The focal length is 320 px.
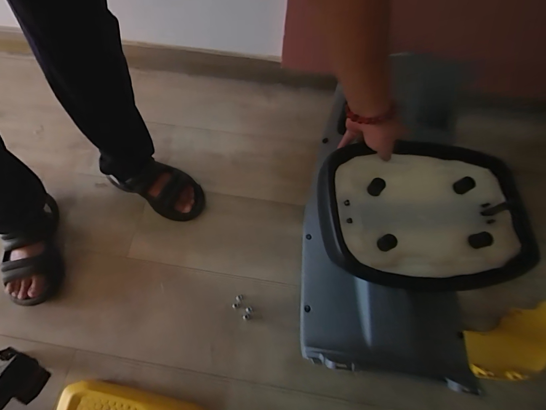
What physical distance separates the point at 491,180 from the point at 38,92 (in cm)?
130.2

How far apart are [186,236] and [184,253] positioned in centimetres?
3.9

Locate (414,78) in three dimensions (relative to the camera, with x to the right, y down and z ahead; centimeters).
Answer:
(31.2, -28.1, 72.2)

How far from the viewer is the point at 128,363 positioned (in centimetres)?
59.1

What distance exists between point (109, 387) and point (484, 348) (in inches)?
28.42

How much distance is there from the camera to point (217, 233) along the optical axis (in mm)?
728

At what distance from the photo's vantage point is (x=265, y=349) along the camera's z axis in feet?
2.051

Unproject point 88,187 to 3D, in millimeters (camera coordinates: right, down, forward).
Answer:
(-474, -44, 776)

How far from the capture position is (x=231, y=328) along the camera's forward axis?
64.4 centimetres

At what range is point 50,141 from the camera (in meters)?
0.828

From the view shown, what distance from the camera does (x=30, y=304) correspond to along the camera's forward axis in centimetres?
60.9

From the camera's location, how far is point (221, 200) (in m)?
0.768

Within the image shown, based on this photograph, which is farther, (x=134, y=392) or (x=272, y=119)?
(x=272, y=119)

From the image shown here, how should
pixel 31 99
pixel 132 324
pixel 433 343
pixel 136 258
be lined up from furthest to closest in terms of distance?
pixel 31 99
pixel 136 258
pixel 132 324
pixel 433 343

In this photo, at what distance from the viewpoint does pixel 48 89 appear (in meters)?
1.019

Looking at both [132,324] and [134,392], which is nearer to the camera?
[134,392]

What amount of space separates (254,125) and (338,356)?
2.043 feet

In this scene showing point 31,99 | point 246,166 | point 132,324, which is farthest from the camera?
point 31,99

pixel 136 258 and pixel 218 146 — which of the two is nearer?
pixel 136 258

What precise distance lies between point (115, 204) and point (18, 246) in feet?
0.693

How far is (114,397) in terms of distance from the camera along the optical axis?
54.9 cm

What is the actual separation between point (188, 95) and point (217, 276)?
54.1cm

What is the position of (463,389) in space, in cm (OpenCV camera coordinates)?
(27.9, 27.2, 48.6)
